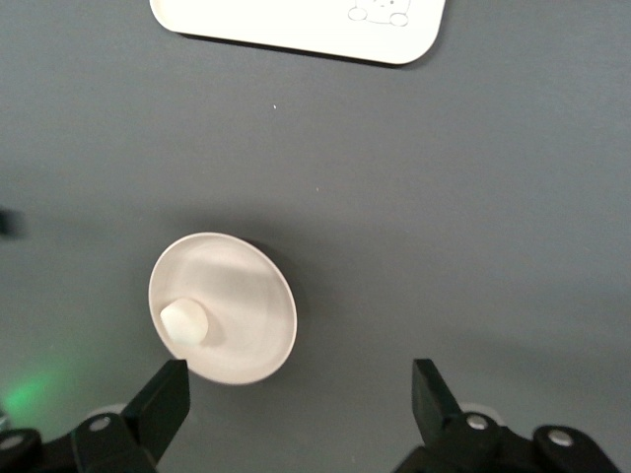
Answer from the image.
(1) How far from the camera would you say the small off-white bun at x=183, y=321 is? Don't use digits.
Solution: forty-nine centimetres
(2) How far from the camera would you say the spot at pixel x=61, y=364 is? Don't use digits.
Solution: fifty-eight centimetres
(3) How far from the camera would you say the spot at pixel x=435, y=329 is? Don't use digits.
Solution: forty-three centimetres
(4) How far from the camera would you say the spot at pixel x=430, y=341 is? Don't use digits.
Solution: forty-four centimetres
